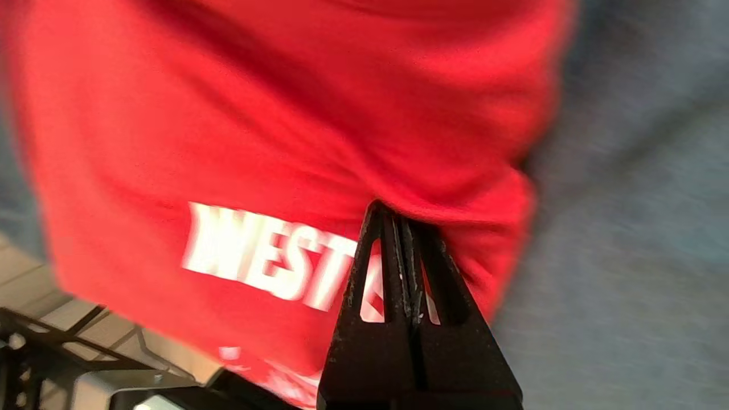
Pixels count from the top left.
Prompt: Identify whichever of the point at (561,377) and the blue sheet at (626,227) lies farther from the camera. Answer in a sentence.
Response: It's the point at (561,377).

Prompt: What's the distance to the cloth at (285,114) from the camera position? Answer in a sentence.
Response: Its depth is about 10.8 cm.

Prompt: I'd like the distance from the camera to the point at (184,65). Answer in a sentence.
Response: The point at (184,65) sits about 11.3 cm away.

Prompt: For this image, determine the depth of the point at (288,277). Tell me briefly.
Response: About 12.9 cm.

